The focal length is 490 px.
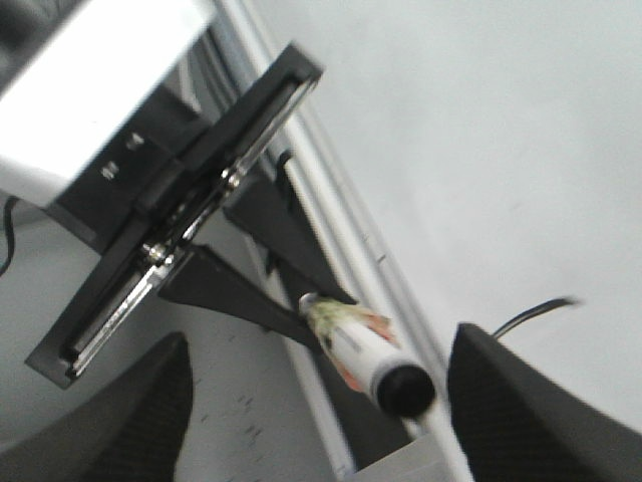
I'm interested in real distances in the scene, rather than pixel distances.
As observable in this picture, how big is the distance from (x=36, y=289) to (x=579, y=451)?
4.261ft

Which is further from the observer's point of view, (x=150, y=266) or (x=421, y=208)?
(x=421, y=208)

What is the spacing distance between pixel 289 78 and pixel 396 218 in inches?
5.74

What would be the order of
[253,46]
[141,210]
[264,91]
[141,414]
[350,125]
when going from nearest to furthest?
1. [141,414]
2. [141,210]
3. [264,91]
4. [350,125]
5. [253,46]

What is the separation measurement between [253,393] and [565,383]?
3.138ft

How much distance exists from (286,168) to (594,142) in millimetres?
377

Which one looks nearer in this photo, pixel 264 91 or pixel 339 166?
pixel 264 91

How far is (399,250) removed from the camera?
13.06 inches

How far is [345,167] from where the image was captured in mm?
375

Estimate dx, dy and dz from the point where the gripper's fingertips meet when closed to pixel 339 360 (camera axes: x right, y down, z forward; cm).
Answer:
(0.4, 0.8, 3.3)

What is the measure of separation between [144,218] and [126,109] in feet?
0.196

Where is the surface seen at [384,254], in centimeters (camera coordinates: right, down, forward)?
(4.3, 1.7, 35.2)

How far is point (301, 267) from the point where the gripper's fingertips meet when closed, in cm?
8.4

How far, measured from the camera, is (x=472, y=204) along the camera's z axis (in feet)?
0.810

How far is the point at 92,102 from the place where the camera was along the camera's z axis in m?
0.117

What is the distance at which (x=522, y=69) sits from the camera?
196 mm

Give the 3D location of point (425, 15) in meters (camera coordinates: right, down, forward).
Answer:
(0.049, -0.104, 0.240)

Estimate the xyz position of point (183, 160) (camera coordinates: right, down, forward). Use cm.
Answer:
(-5.1, -2.5, 17.7)

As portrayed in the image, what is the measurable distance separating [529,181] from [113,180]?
16.4 cm

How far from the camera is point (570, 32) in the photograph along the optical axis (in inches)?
6.80

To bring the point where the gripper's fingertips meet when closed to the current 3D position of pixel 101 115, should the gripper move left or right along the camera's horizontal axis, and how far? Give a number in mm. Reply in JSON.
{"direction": "left", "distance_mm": 54}

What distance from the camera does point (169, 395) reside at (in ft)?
0.291

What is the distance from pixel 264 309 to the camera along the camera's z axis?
19.3 cm

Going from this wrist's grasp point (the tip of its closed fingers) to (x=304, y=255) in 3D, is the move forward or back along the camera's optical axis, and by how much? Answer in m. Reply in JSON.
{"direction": "forward", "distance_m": 0.082}

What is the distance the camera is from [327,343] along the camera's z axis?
16.3 centimetres

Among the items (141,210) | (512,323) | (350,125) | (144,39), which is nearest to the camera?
(144,39)

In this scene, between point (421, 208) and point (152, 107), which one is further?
point (421, 208)
